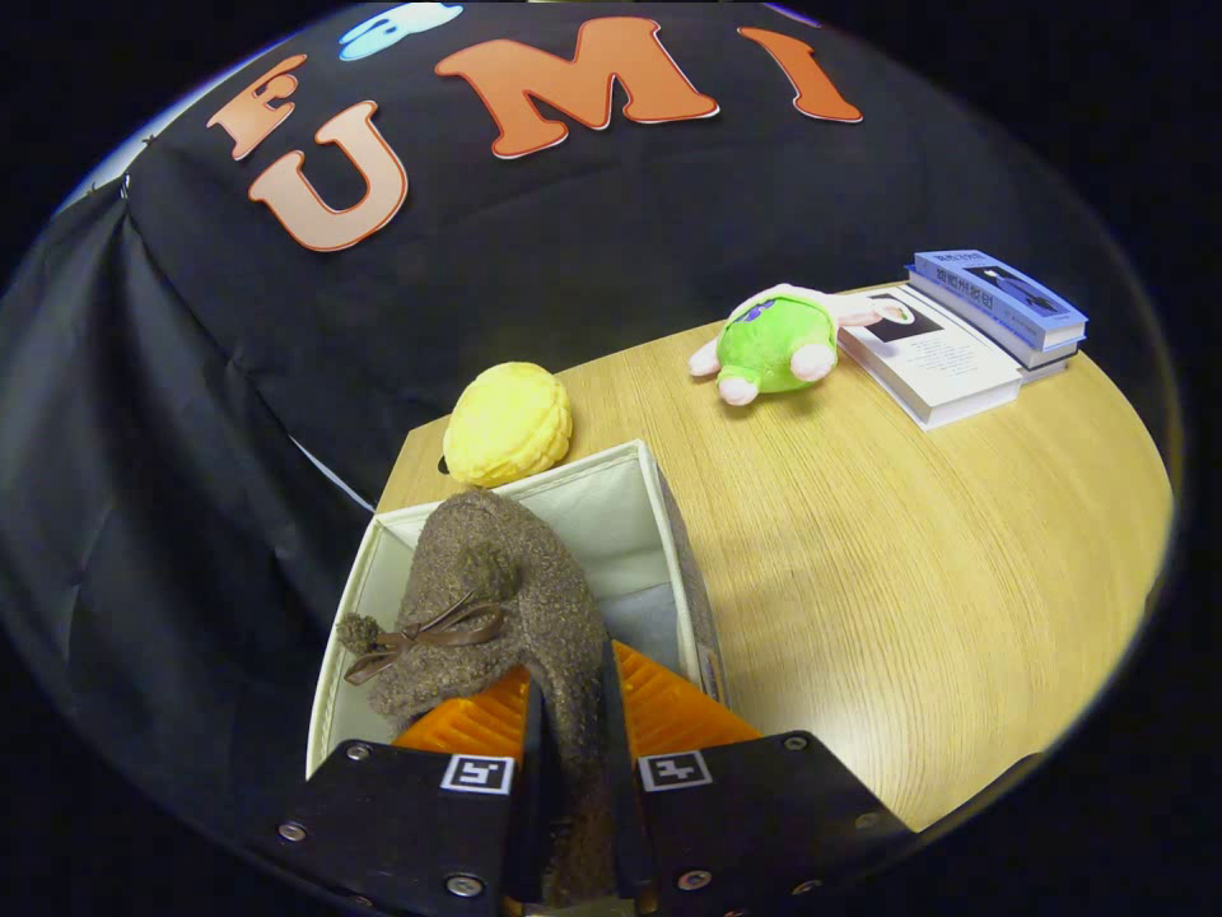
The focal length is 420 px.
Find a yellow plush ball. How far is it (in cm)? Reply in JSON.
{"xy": [505, 441], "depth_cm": 43.0}
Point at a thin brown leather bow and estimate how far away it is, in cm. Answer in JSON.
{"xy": [433, 634], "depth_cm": 12.3}
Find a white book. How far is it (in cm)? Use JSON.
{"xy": [913, 341], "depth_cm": 34.3}
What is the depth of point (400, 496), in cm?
67.0
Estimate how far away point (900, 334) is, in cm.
36.0
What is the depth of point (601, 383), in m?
0.578
